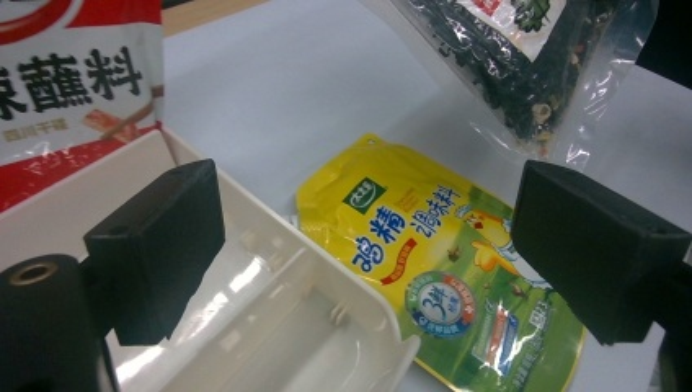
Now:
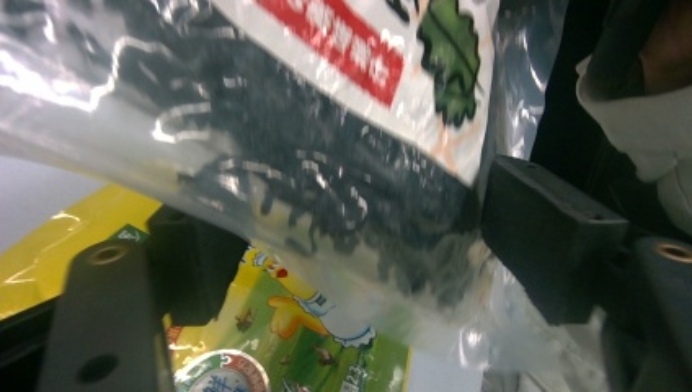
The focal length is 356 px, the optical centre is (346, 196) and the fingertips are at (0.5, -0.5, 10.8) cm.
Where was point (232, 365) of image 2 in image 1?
[447, 281]
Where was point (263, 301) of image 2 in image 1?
[467, 242]
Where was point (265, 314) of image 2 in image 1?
[469, 252]
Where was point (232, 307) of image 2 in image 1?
[444, 243]
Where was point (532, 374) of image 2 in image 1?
out of view
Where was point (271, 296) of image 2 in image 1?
[473, 240]
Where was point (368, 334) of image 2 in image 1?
[547, 283]
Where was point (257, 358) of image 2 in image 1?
[465, 280]
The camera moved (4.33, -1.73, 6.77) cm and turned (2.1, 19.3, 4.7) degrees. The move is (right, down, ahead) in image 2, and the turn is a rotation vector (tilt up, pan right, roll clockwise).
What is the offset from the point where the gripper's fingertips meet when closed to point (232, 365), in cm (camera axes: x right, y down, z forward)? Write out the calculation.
Same point in image 1: (447, 281)
Lens distortion: small
With the camera's turn undone = (447, 281) rotated by (-2.1, -19.3, -4.7) degrees = (332, 288)
Parallax in x = 332 - 232 = 100 px
Pixels from centre = 332 - 346 = -14 px
Depth = (focal length × move right - pixels from centre × move ahead) / parallax = (356 × 4.33 - (-14) × 6.77) / 100 = (1541.48 - (-94.78)) / 100 = 1636.26 / 100 = 16.4 cm
Right of the camera = (x - centre x) × depth / focal length = (232 - 346) × 16.4 / 356 = -5.3 cm
Down from the camera = (y - centre y) × depth / focal length = (365 - 196) × 16.4 / 356 = 7.8 cm
From the fingertips = (right, down, depth) - fingertips = (-5.3, 7.8, 16.4) - (0.5, -0.5, 10.8) = (-5.8, 8.3, 5.6) cm
Between the fingers? no
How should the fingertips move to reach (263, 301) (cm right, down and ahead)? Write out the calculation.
Same point in image 1: (467, 242)
Lens distortion: small
With the camera's turn undone = (467, 242) rotated by (-2.1, -19.3, -4.7) degrees = (347, 248)
Parallax in x = 347 - 263 = 84 px
Pixels from centre = 347 - 346 = 1 px
Depth = (focal length × move right - pixels from centre × move ahead) / parallax = (356 × 4.33 - 1 × 6.77) / 84 = (1541.48 - 6.77) / 84 = 1534.71 / 84 = 18.3 cm
Right of the camera = (x - centre x) × depth / focal length = (263 - 346) × 18.3 / 356 = -4.3 cm
Down from the camera = (y - centre y) × depth / focal length = (301 - 196) × 18.3 / 356 = 5.4 cm
From the fingertips = (right, down, depth) - fingertips = (-4.3, 5.4, 18.3) - (0.5, -0.5, 10.8) = (-4.8, 5.9, 7.5) cm
Between the fingers? no
